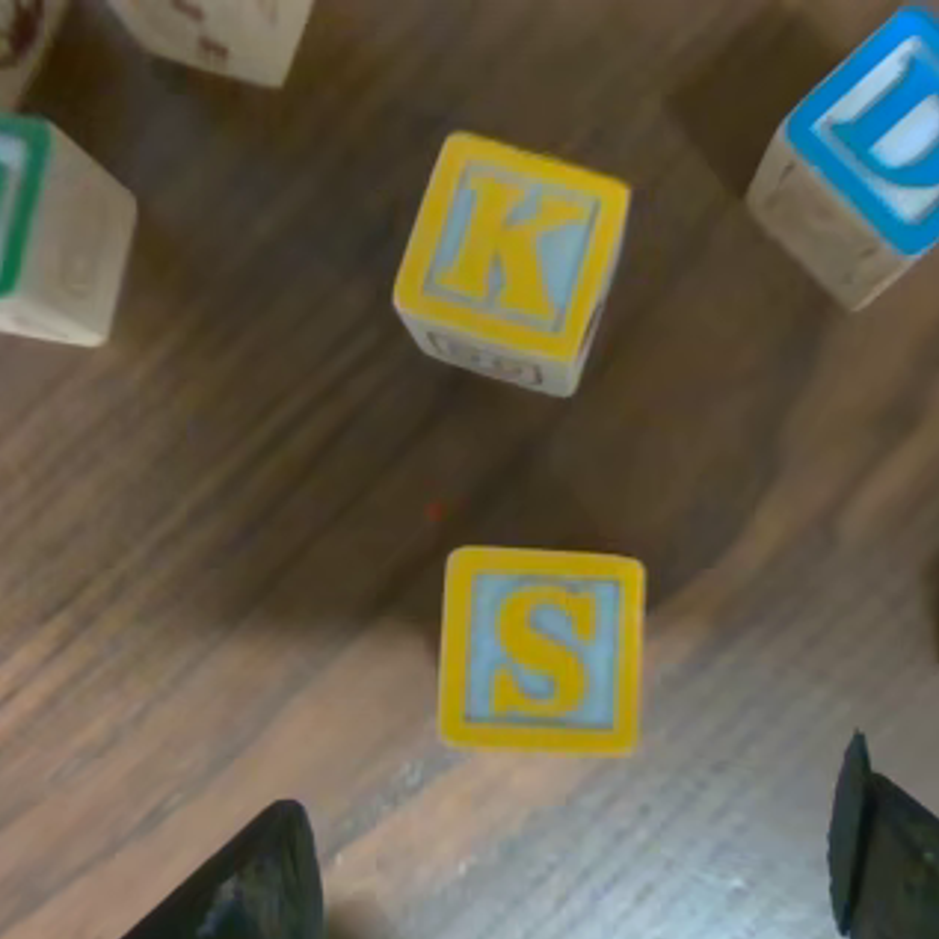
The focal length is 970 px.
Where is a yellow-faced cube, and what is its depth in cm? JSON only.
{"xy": [510, 265], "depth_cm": 14.8}
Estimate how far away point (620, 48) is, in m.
0.18
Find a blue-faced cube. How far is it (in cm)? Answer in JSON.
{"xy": [910, 131], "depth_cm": 14.9}
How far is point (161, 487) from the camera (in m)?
0.18
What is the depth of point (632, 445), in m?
0.18
